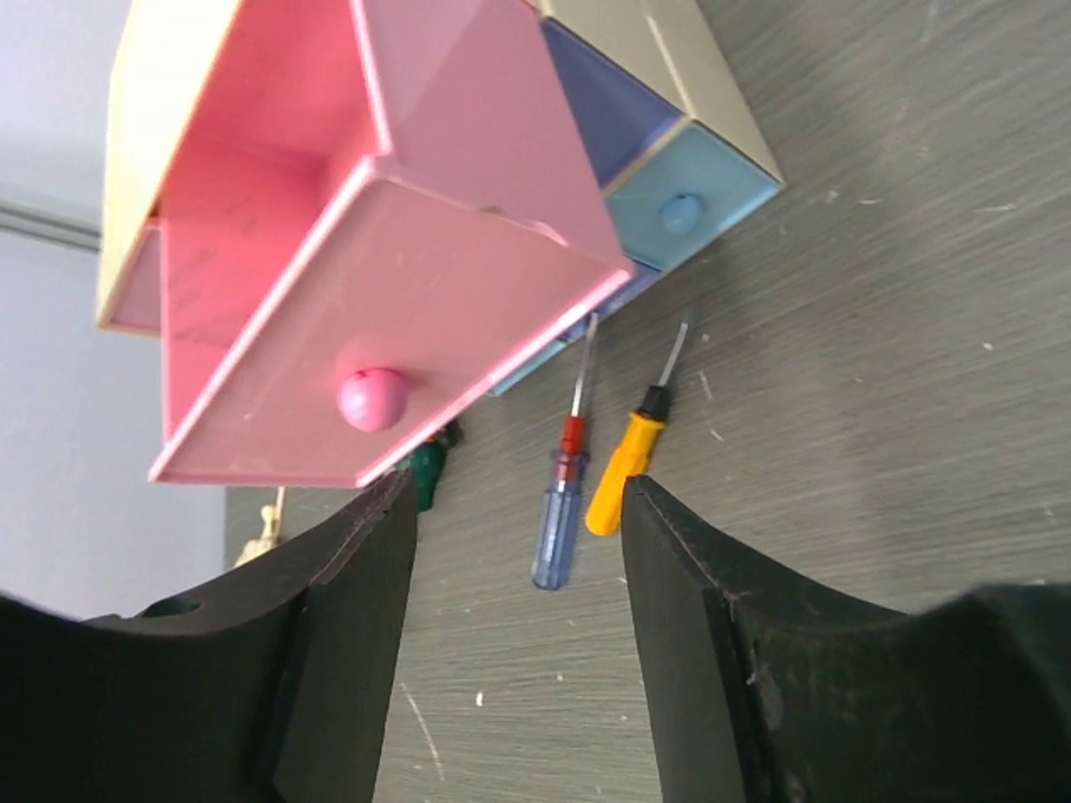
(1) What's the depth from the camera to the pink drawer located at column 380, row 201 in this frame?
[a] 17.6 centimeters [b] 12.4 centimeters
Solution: b
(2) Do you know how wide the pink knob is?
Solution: 1.9 centimeters
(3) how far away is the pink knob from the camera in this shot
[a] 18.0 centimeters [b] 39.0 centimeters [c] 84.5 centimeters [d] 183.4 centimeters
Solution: a
